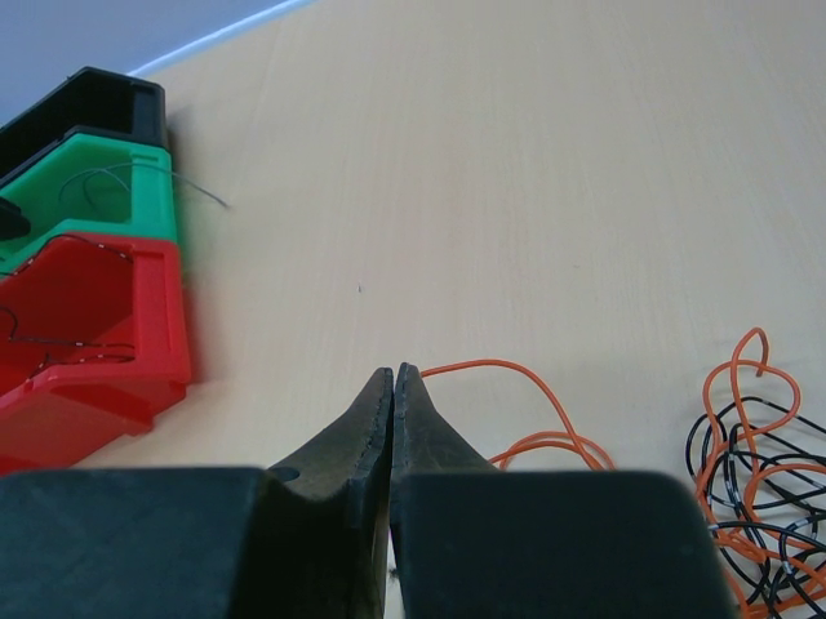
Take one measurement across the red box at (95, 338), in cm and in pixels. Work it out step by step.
True size ~ 13.8 cm
Edges: (95, 235), (95, 449)
Size in the image = 449 - 235 = 214 px
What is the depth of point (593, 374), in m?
0.229
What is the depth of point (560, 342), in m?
0.242
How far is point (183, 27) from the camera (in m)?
0.601
